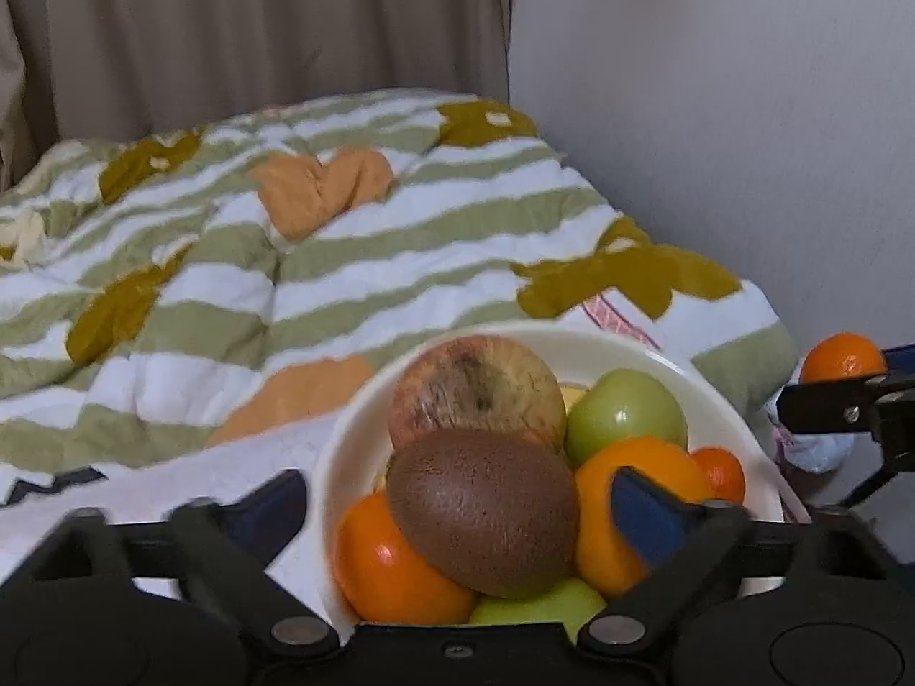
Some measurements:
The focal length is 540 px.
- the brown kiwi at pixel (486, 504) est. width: 6.0 centimeters
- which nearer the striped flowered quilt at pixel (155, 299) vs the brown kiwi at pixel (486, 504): the brown kiwi
